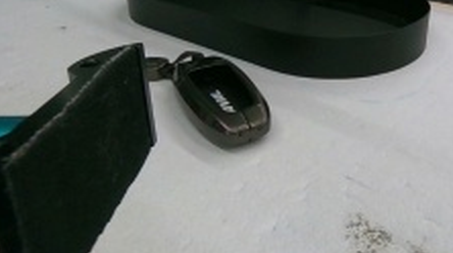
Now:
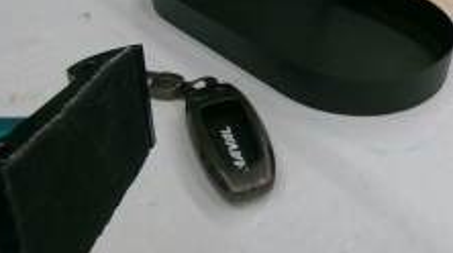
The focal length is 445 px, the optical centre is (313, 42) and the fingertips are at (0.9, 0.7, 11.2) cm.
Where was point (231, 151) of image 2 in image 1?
[223, 106]
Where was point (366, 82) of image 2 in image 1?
[352, 39]
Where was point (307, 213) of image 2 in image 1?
[306, 150]
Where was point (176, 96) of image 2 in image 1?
[161, 76]
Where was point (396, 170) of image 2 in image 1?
[390, 113]
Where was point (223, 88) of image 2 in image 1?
[210, 59]
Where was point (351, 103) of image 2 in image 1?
[339, 67]
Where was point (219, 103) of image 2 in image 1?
[207, 68]
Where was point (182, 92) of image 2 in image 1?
[167, 71]
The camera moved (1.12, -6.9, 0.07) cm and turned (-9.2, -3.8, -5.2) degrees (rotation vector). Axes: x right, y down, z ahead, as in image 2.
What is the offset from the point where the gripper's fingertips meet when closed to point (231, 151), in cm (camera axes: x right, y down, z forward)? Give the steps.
In image 1: (223, 106)
Lens distortion: small
Corrected for the turn = (223, 106) rotated by (9.2, 3.8, 5.2) degrees = (252, 27)
Shift in y = 27 - 151 = -124 px
Pixels from centre = 27 - 42 = -15 px
Depth = (focal length * move down - pixels from centre * move ahead) / shift = (445 * (-6.9) - (-15) * 0.07) / (-124) = (-3070.5 - (-1.05)) / (-124) = -3069.45 / (-124) = 24.8 cm
Right of the camera = (x - centre x) * depth / focal length = (231 - 313) * 24.8 / 445 = -4.6 cm
Down from the camera = (y - centre y) * depth / focal length = (151 - 42) * 24.8 / 445 = 6.1 cm
From the fingertips = (right, down, depth) - fingertips = (-4.6, 6.1, 24.8) - (0.9, 0.7, 11.2) = (-5.5, 5.4, 13.6) cm
Between the fingers? no
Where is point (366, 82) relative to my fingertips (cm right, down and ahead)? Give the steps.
In image 1: (352, 39)
Lens distortion: small
Corrected for the turn = (352, 39) rotated by (9.2, 3.8, 5.2) degrees = (386, -28)
Shift in y = -28 - 82 = -110 px
Pixels from centre = -28 - 42 = -70 px
Depth = (focal length * move down - pixels from centre * move ahead) / shift = (445 * (-6.9) - (-70) * 0.07) / (-110) = (-3070.5 - (-4.9)) / (-110) = -3065.6 / (-110) = 27.9 cm
Right of the camera = (x - centre x) * depth / focal length = (366 - 313) * 27.9 / 445 = 3.3 cm
Down from the camera = (y - centre y) * depth / focal length = (82 - 42) * 27.9 / 445 = 2.5 cm
From the fingertips = (right, down, depth) - fingertips = (3.3, 2.5, 27.9) - (0.9, 0.7, 11.2) = (2.4, 1.8, 16.7) cm
Between the fingers? no
